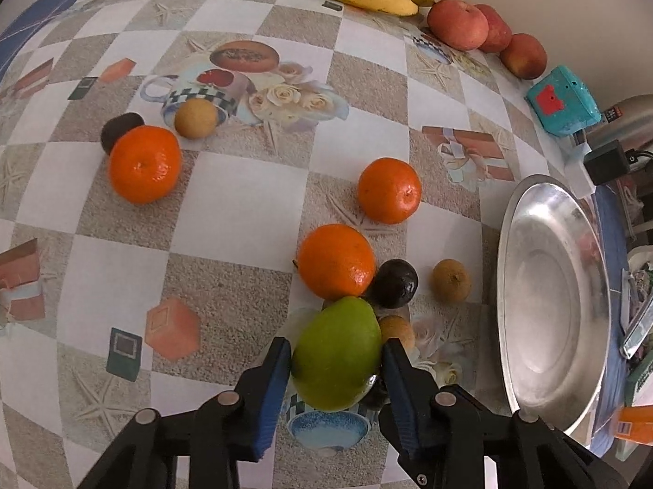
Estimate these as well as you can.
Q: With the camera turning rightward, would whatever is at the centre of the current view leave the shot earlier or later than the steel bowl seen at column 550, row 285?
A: earlier
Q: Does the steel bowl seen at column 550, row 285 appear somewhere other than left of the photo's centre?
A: yes
